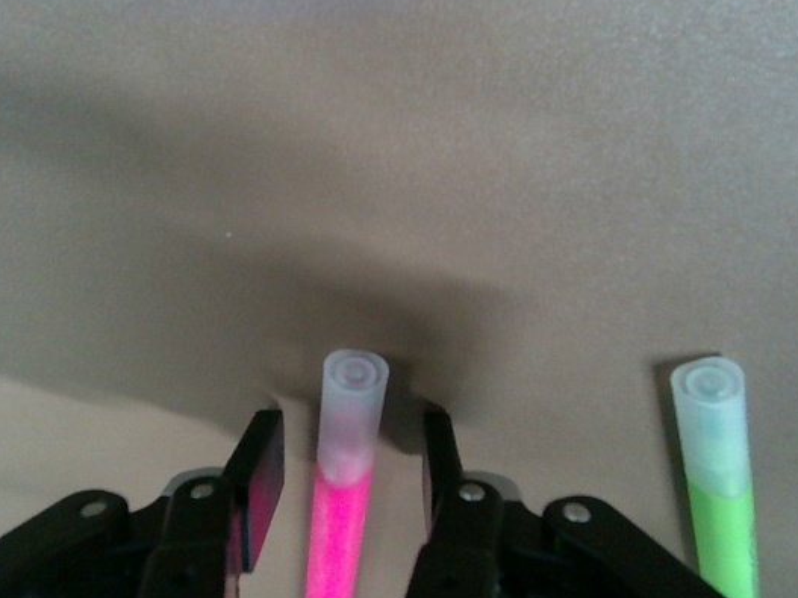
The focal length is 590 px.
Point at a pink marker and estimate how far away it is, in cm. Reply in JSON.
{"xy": [355, 374], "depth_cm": 14.0}
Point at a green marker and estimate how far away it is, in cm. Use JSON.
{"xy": [707, 385], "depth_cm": 13.3}
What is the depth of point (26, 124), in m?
0.119
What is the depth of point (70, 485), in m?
0.181
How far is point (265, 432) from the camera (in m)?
0.147
